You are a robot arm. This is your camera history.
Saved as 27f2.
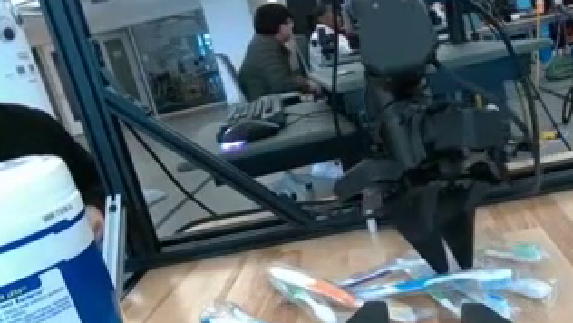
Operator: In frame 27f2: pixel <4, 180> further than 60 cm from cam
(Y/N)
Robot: N
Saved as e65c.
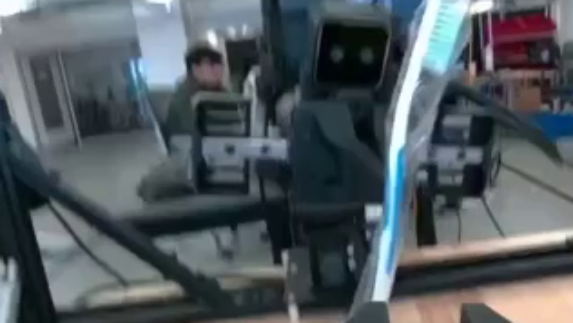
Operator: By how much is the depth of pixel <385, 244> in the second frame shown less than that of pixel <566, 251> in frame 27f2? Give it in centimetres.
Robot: 28.1 cm
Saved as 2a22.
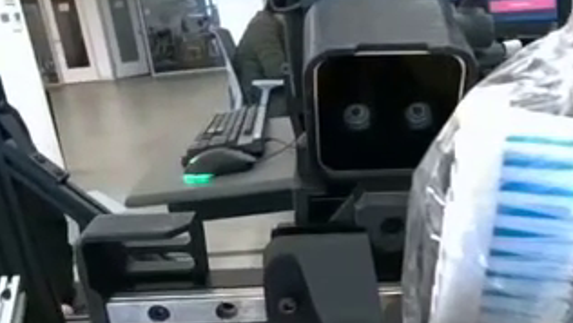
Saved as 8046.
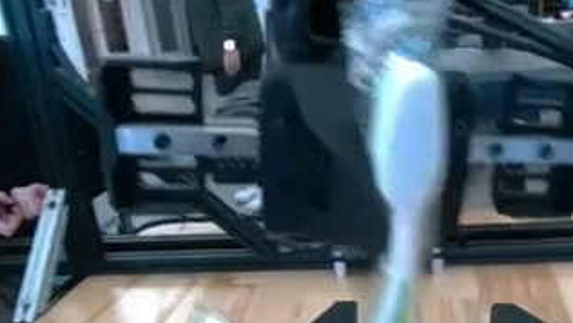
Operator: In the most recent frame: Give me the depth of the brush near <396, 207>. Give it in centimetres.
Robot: 13.2 cm
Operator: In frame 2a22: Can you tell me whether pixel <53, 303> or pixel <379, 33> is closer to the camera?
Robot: pixel <379, 33>
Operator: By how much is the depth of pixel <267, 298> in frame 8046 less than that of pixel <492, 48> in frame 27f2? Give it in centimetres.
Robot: 64.7 cm
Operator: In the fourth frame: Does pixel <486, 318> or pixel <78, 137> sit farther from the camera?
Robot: pixel <78, 137>
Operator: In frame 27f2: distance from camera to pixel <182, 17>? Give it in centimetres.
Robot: 503.3 cm
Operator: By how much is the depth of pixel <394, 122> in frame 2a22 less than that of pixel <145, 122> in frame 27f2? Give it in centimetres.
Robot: 58.8 cm
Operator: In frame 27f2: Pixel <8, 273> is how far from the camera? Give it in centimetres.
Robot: 31.1 cm
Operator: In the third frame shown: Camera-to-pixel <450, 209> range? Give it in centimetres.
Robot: 7.2 cm
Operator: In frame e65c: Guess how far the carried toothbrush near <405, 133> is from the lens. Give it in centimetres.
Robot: 25.0 cm
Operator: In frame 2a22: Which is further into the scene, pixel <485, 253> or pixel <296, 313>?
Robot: pixel <296, 313>
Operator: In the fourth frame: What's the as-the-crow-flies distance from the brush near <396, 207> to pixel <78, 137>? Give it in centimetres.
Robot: 61.7 cm
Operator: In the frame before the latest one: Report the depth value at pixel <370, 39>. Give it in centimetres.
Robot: 16.7 cm
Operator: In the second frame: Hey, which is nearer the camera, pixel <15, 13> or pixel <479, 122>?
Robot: pixel <479, 122>
